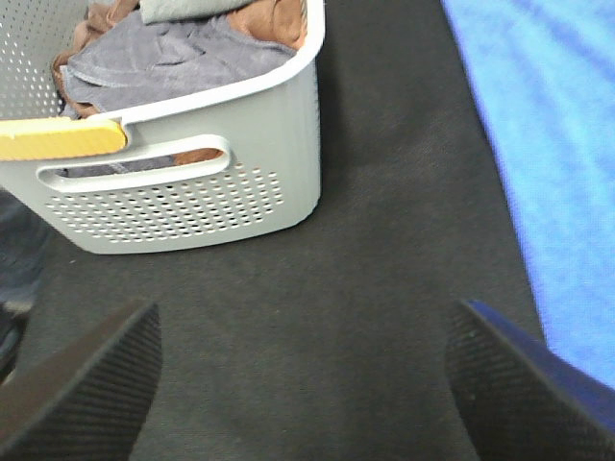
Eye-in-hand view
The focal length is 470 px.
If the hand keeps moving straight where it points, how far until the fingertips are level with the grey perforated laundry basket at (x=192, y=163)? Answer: about 20 centimetres
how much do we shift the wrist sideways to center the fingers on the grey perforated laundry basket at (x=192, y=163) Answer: left: 7 centimetres
